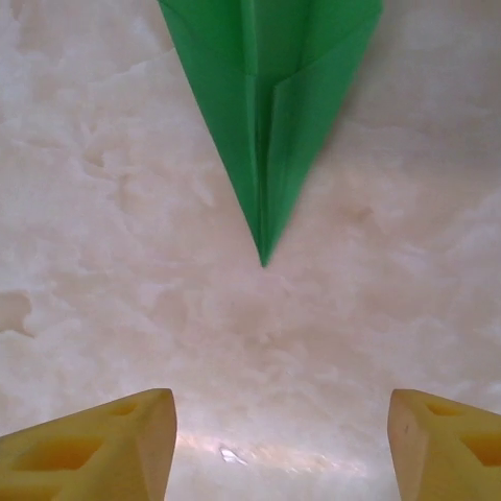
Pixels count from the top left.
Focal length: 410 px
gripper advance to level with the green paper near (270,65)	149mm
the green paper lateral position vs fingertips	Left by 5mm
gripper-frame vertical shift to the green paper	Up by 69mm
